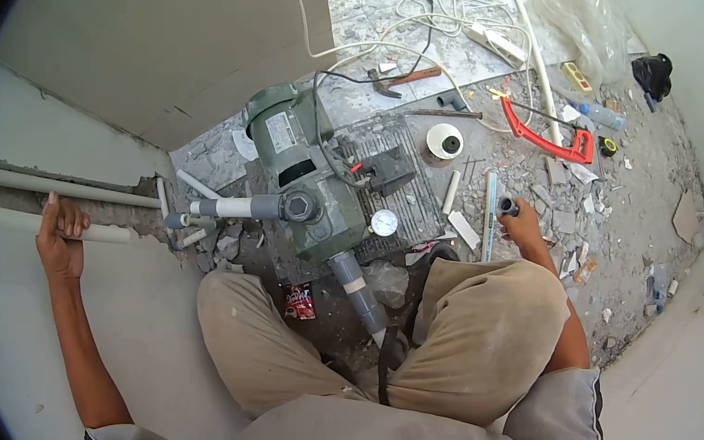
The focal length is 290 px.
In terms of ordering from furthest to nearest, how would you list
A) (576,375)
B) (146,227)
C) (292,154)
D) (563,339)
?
(146,227), (292,154), (563,339), (576,375)

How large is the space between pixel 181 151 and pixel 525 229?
964 mm

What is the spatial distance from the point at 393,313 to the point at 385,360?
0.271 metres

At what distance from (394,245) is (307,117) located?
34.2cm

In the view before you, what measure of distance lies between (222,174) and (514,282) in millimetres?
783

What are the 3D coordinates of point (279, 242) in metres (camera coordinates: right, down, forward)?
(-0.177, 0.054, 0.675)

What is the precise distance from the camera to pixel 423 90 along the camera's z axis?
2.431 ft

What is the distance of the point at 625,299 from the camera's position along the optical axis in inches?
25.69

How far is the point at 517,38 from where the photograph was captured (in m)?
0.724

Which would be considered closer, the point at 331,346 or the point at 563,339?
the point at 563,339

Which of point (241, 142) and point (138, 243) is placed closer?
point (138, 243)

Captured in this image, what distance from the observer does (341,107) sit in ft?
2.487

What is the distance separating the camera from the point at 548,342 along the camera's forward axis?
235 millimetres

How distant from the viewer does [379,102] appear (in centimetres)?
74.9

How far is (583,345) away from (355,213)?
0.444 m

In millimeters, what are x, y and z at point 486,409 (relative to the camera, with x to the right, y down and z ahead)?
(158, 237, 264)

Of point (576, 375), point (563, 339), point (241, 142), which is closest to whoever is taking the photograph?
point (576, 375)

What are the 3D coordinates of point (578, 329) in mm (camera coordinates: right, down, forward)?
(340, 171, 307)

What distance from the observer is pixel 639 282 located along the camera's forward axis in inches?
25.55

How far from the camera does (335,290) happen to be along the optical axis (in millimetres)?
760

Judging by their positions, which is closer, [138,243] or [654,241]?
[138,243]

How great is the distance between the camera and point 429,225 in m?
0.645

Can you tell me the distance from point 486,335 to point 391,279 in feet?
1.495
